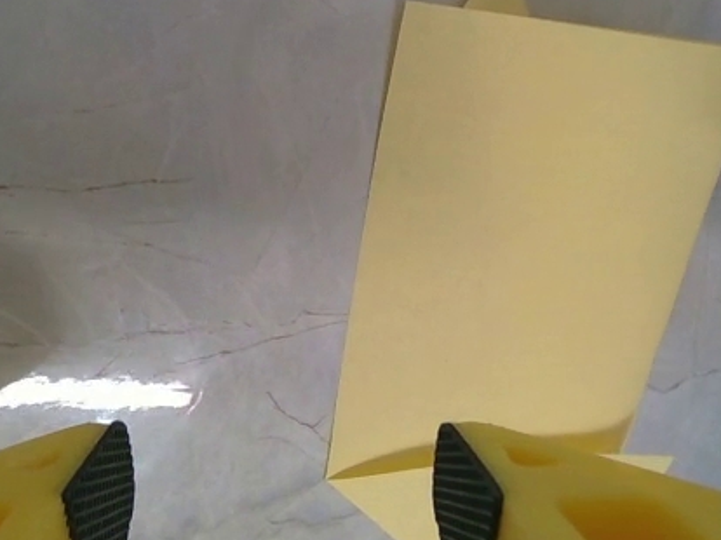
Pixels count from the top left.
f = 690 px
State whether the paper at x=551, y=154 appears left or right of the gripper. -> right
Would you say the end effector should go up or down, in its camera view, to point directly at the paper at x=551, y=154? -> up
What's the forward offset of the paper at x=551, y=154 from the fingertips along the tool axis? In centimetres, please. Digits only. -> 7.4
